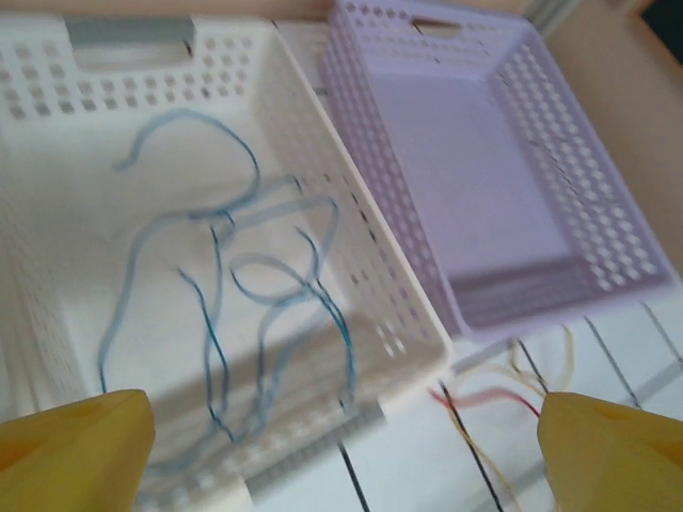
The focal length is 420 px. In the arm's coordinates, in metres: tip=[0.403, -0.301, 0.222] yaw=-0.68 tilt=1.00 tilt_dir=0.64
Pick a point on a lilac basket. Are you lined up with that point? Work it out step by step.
Lilac basket: at (515, 219)
Spot straight below the gripper: (238, 449)
Gap right in the image ≈ 0.275 m
Gap up in the image ≈ 0.237 m
Image right, in the arm's axes = (cos(yaw), sin(yaw)) = (cos(-0.68), sin(-0.68)) = (0.778, -0.629)
Image up, in the arm's axes = (-sin(yaw), cos(yaw)) = (0.629, 0.778)
Move = gap right × image right + gap up × image up = 0.275 × (0.778, -0.629) + 0.237 × (0.629, 0.778) = (0.363, 0.011) m
New position = tip + move = (0.403, -0.301) + (0.363, 0.011) = (0.766, -0.290) m
Length of the move = √(0.363² + 0.011²) = 0.363 m
Lined up (within 0.02 m)? 0.363 ≥ 0.02, so no
